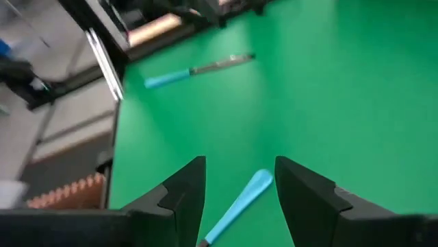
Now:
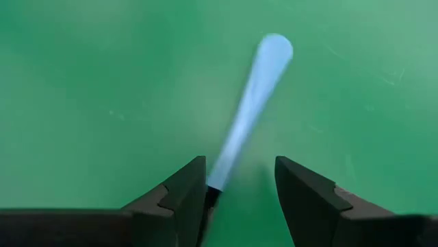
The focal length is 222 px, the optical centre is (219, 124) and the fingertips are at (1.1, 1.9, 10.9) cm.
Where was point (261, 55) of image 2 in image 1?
[253, 178]
